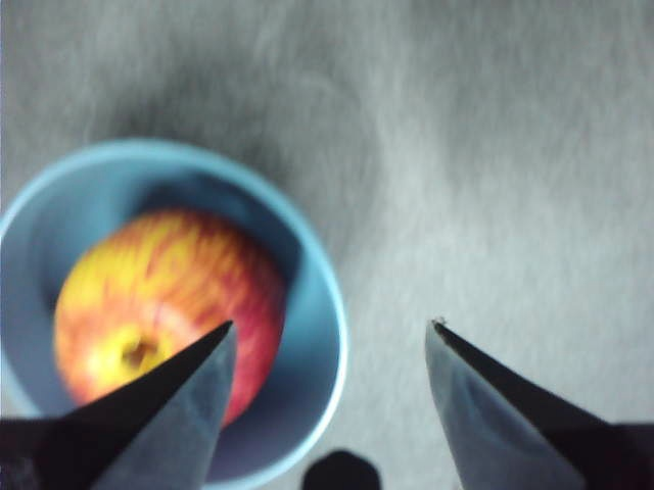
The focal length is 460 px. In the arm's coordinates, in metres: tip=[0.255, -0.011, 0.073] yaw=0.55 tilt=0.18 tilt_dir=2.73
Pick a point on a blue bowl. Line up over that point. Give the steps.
Blue bowl: pixel (307, 245)
Spot straight below the gripper: (343, 294)
Gap right in the picture ≈ -0.014 m
Gap up in the picture ≈ 0.018 m
Picture right, in the arm's axes = (cos(yaw), sin(yaw)) = (cos(0.55), sin(0.55)) = (0.853, 0.523)
Picture up, in the arm's axes = (-sin(yaw), cos(yaw)) = (-0.523, 0.853)
Move = gap right * picture right + gap up * picture up = -0.014 * (0.853, 0.523) + 0.018 * (-0.523, 0.853) = (-0.021, 0.008) m
New position = tip + move = (0.255, -0.011) + (-0.021, 0.008) = (0.234, -0.003) m
Length of the move = sqrt((-0.021)^2 + 0.008^2) = 0.022 m
Lined up already (within 0.02 m)? 0.022 >= 0.02, so no
